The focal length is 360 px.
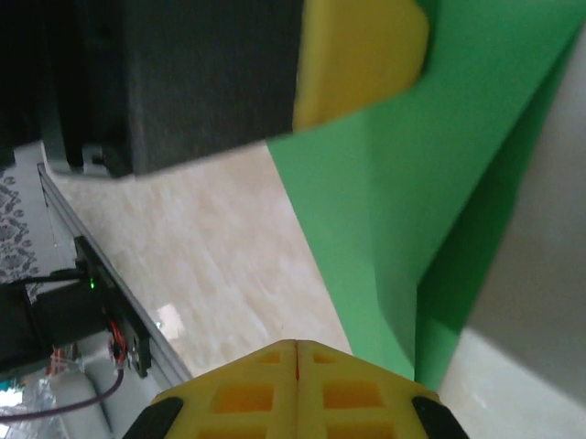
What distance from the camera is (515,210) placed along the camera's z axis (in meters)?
0.081

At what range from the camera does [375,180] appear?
10.4 cm

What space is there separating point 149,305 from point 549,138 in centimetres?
30.6

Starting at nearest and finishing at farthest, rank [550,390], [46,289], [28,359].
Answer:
[550,390] < [28,359] < [46,289]

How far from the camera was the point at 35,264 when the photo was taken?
0.637 m

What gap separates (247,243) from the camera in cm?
16.7

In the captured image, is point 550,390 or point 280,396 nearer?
point 280,396

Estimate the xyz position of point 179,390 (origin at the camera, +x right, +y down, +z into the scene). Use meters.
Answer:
(-0.021, 0.031, 0.067)

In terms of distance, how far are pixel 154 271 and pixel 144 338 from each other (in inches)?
3.92

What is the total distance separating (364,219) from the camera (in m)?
0.110

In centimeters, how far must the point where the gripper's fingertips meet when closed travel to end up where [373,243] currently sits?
4.1

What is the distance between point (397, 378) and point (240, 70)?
0.216ft

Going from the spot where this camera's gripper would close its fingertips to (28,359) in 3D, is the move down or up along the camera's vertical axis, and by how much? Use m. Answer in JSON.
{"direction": "down", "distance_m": 0.091}

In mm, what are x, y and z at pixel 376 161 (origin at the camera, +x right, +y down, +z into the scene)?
(24, -18, 103)

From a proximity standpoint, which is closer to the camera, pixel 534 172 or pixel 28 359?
pixel 534 172

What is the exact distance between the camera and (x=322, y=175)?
0.396ft

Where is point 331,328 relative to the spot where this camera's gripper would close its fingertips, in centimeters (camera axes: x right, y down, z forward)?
(1.4, 0.5, 4.5)

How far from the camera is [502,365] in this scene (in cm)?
9.2

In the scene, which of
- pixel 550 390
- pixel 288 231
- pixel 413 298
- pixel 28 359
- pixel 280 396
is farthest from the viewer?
pixel 28 359

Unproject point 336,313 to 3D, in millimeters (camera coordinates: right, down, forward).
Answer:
(16, 34, 135)

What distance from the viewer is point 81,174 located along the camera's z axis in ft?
0.264

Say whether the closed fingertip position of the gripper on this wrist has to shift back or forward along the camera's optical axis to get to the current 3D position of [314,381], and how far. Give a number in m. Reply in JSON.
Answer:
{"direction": "back", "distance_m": 0.024}

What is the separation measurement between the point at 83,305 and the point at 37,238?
34.5 cm

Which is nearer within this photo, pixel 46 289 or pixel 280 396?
pixel 280 396

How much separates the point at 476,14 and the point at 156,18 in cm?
6.5

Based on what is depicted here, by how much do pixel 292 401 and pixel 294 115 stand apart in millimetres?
52

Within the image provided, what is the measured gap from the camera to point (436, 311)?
0.335 feet
